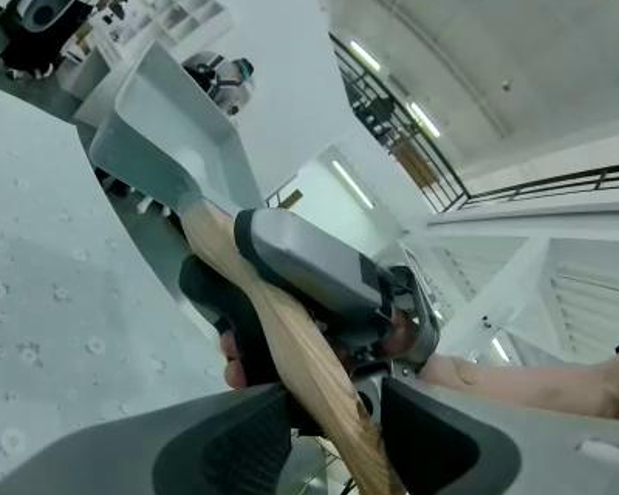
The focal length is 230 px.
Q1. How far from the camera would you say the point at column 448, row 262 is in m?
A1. 3.82 m.

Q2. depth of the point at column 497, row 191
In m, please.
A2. 2.90 m.

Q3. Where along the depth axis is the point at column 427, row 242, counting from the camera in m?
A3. 3.48 m.

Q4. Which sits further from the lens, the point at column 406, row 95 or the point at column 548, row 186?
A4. The point at column 406, row 95.

